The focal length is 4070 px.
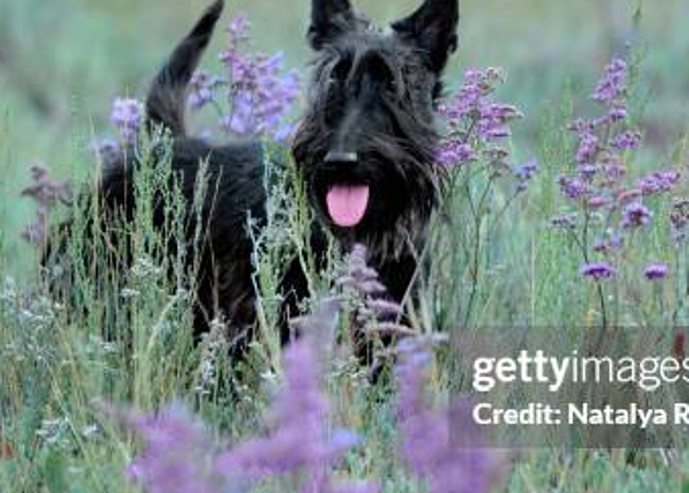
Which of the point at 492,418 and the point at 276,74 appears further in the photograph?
the point at 276,74

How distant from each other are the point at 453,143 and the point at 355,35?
91 cm

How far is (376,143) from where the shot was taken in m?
11.5

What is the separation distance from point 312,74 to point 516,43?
13354 mm

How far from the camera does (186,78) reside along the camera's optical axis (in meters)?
14.5

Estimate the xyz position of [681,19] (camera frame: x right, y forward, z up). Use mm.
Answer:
(2178, 26298, 1467)

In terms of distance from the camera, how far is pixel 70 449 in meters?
10.4

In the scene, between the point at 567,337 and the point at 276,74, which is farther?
the point at 276,74

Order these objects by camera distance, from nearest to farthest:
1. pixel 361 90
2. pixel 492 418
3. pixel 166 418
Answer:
pixel 166 418 < pixel 492 418 < pixel 361 90

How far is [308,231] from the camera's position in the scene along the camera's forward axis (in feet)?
37.0

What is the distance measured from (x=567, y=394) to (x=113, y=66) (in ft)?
51.3

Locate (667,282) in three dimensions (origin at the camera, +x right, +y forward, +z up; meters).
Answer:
(0.84, 10.65, -0.09)

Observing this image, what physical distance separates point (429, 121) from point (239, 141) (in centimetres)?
188

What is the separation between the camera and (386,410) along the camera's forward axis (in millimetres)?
10095

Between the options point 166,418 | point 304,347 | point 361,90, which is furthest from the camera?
point 361,90

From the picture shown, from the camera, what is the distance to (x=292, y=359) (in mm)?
6887

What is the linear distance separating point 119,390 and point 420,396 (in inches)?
125

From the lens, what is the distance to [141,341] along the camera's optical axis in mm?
10226

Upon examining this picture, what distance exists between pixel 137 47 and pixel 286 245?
14.8 m

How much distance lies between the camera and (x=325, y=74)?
11905mm

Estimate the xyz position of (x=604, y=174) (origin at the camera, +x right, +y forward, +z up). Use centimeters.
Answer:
(66, 1030, 18)

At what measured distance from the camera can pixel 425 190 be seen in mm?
11930
